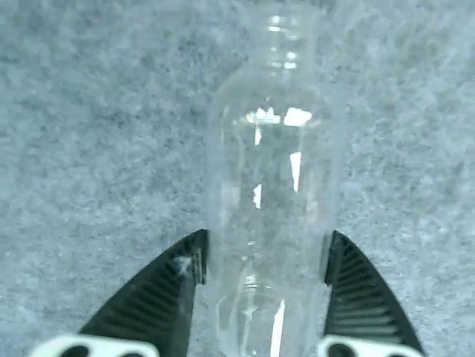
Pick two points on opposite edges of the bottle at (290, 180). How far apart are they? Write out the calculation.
True size ≈ 5.1 cm
Edge pixels: (206, 179), (338, 181)
Apparent size = √((338 − 206)² + (181 − 179)²) = 132 px
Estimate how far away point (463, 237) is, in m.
0.141
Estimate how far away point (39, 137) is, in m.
0.130
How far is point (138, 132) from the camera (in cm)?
12.8
